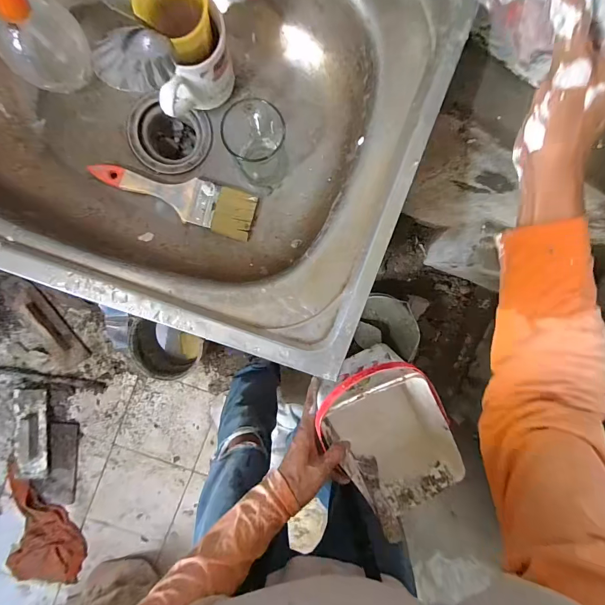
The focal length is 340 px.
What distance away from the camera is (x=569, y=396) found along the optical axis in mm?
331

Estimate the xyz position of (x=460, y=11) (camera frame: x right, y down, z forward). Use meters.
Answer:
(0.158, -0.291, 0.341)

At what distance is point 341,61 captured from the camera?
1.374ft

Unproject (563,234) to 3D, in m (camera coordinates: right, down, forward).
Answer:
(0.238, -0.062, 0.310)

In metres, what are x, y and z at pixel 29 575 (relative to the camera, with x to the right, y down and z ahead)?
(-1.004, 1.005, 1.273)

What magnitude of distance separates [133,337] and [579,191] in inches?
44.48

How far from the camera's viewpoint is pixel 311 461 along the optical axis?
46.9cm

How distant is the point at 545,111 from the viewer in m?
0.279

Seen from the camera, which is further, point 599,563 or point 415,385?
point 415,385

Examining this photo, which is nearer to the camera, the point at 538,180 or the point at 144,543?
the point at 538,180

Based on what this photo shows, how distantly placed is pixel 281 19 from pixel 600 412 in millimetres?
563

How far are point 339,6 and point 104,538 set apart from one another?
169.1 cm

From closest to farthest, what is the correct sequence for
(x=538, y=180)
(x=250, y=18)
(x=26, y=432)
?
(x=538, y=180), (x=250, y=18), (x=26, y=432)

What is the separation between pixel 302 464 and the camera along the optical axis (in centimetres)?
46.7

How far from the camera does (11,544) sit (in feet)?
4.143

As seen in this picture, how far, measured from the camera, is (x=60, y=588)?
129.1 cm

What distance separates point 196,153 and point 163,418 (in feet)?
3.539

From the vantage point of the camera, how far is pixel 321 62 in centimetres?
43.3

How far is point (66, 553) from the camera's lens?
4.168 ft

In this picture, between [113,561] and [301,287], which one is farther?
[113,561]

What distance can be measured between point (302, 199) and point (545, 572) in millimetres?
425

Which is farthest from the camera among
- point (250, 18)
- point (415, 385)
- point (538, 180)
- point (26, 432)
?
point (26, 432)

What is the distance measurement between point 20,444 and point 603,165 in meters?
1.730
